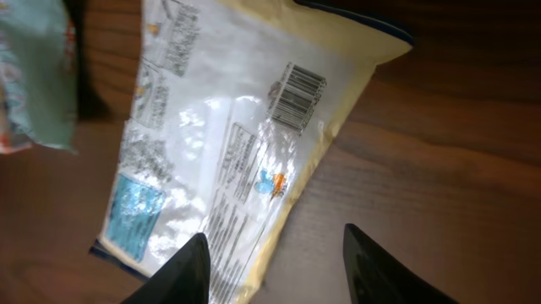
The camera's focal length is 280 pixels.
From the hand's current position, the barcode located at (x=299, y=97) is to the right.
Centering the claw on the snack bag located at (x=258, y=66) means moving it one centimetre left and five centimetres up.
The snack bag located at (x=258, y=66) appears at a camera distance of sixteen centimetres.
